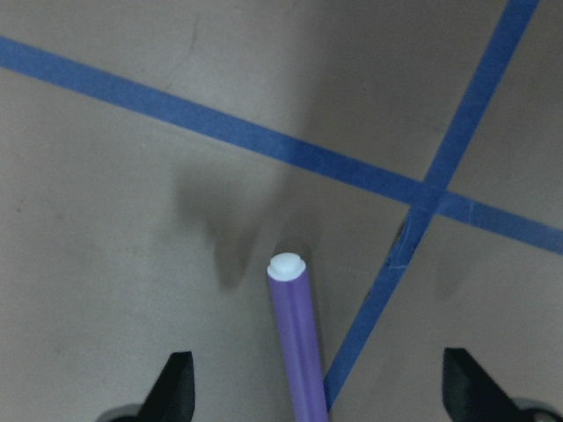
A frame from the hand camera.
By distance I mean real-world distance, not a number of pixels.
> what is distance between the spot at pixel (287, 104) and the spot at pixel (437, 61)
5.4 cm
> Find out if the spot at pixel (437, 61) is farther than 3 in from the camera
yes
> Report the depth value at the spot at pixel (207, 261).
16.8 cm
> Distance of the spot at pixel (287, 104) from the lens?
14.5 cm
